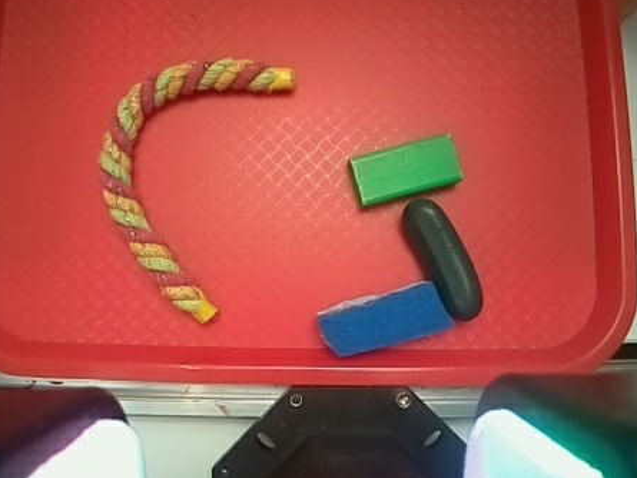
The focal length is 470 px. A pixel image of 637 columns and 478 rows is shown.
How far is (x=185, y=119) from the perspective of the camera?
28.5 cm

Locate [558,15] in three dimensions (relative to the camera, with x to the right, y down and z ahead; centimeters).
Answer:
(15.3, -14.2, 30.1)

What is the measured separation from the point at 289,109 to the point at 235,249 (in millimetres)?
91

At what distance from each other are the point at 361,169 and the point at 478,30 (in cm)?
12.0

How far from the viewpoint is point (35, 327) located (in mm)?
271

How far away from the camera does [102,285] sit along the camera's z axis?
0.275 metres

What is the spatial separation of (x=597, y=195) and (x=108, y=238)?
0.973ft

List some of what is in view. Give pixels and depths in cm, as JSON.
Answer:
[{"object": "green block", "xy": [405, 171], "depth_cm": 27.6}, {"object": "tray", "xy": [278, 344], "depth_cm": 27.5}, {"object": "blue sponge block", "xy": [382, 318], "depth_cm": 25.8}, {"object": "plastic pickle", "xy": [444, 258], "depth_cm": 25.8}]

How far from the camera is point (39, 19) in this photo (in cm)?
28.9

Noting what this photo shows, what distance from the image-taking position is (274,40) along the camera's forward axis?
0.959 ft

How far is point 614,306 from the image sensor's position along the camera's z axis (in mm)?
273

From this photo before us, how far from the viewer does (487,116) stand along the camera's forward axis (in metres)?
0.294

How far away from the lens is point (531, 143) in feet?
0.961

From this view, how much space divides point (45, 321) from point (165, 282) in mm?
81

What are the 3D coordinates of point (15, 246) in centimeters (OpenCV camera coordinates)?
(-18.8, 0.4, 27.5)
